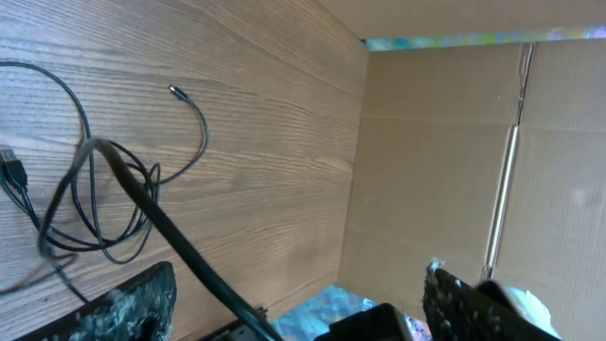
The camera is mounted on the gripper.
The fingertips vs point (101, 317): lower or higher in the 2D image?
Higher.

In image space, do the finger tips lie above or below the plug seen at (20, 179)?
Below.

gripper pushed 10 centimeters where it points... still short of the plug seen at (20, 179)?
Yes.

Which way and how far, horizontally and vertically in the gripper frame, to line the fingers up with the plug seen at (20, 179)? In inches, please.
Left 12.3 inches, then down 3.3 inches.

